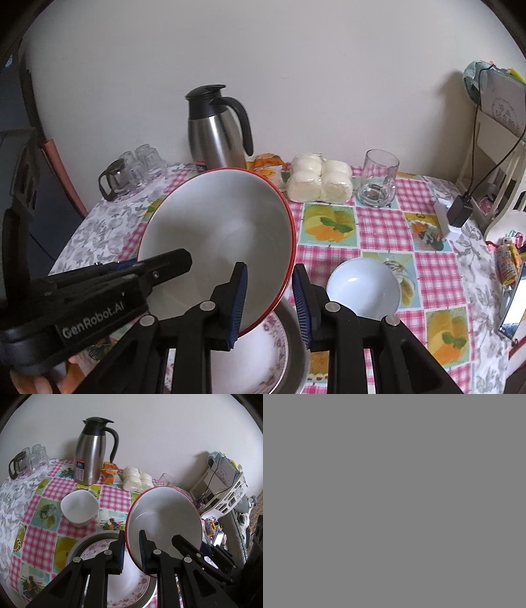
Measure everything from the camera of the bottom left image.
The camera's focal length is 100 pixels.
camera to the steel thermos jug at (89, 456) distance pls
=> approx. 30.5 centimeters
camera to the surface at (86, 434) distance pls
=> approx. 24.8 centimeters
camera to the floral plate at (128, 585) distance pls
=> approx. 20.7 centimeters
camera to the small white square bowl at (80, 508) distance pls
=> approx. 32.2 centimeters
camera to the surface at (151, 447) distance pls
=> approx. 48.2 centimeters
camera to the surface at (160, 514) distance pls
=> approx. 16.8 centimeters
